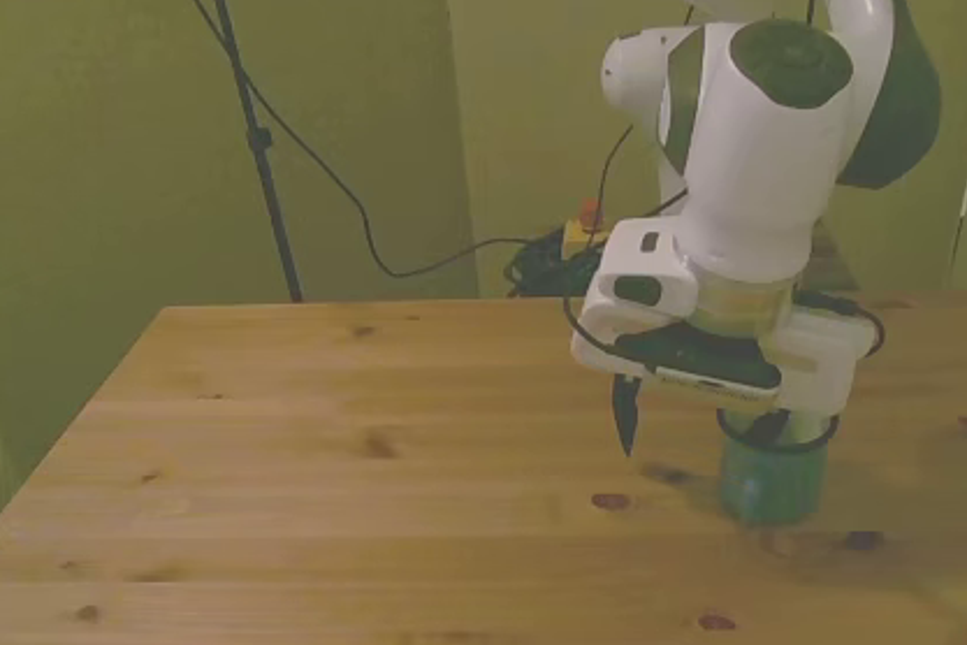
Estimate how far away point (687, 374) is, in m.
0.645
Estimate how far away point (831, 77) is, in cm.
48.2
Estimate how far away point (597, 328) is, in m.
0.634
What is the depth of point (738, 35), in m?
0.496
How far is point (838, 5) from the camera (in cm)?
64.2
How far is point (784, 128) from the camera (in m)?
0.481
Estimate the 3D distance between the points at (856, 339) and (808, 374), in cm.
3.9
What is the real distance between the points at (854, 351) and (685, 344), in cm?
11.2
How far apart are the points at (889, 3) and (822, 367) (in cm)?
24.6
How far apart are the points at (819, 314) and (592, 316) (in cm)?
15.1
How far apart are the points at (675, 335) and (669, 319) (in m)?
0.025
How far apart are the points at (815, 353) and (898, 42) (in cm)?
20.5
